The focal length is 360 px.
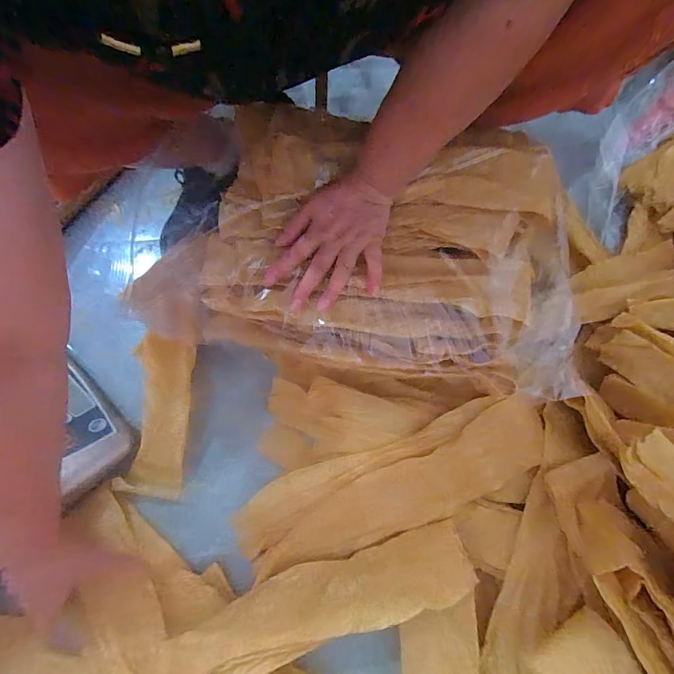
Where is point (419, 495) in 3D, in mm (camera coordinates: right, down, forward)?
(96, 183, 423)

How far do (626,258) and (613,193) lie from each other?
122mm

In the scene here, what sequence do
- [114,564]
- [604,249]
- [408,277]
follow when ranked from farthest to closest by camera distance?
[604,249], [114,564], [408,277]

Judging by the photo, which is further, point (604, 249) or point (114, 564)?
point (604, 249)

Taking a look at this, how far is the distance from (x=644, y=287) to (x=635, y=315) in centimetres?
4.4

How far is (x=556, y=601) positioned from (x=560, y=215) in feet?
1.321

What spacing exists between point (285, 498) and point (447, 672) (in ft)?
0.775

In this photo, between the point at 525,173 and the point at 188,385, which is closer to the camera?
the point at 525,173

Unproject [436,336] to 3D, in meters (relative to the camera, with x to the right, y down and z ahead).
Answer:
(0.101, -0.001, 0.369)

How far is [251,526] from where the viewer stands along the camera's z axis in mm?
431

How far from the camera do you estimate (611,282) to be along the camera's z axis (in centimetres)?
48.7

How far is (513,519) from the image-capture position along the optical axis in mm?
415

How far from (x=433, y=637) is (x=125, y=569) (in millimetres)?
355

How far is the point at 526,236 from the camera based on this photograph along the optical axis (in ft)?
1.281

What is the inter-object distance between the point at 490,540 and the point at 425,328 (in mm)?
260

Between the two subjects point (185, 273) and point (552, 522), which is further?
point (185, 273)

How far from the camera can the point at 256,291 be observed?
40.9cm

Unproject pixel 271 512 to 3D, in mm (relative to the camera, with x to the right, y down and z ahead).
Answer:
(-78, 208, 433)

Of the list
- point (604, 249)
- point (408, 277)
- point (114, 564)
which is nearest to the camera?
point (408, 277)

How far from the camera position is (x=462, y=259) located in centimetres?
38.6

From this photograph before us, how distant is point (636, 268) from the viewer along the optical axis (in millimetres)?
495

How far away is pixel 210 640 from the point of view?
0.379m

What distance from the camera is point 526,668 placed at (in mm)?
359
